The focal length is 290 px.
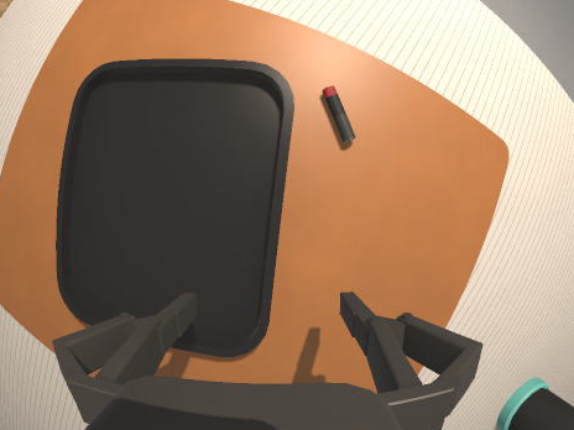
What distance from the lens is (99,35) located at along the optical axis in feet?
0.649

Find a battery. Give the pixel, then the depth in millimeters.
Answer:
(338,114), 201 millimeters

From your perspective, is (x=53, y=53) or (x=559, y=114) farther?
(x=559, y=114)

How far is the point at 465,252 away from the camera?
22.1 centimetres

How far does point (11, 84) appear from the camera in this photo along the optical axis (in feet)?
0.638

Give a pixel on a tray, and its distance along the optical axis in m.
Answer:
(176, 195), 0.206 m

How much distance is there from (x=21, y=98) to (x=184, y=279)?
275 millimetres

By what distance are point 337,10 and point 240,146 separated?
0.154m

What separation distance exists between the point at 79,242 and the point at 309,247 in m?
0.200

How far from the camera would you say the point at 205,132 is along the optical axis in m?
0.205

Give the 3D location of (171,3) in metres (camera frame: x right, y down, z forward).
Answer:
(-0.110, -0.197, 0.200)

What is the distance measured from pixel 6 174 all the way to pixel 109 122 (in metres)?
0.156

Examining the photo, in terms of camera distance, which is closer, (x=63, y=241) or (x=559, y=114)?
(x=63, y=241)

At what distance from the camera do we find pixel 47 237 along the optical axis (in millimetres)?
206

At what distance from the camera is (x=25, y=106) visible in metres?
0.197

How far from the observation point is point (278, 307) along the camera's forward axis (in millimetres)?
216

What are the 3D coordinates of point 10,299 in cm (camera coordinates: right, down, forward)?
(-31.5, 9.9, 20.6)

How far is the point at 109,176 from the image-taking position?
7.99 inches
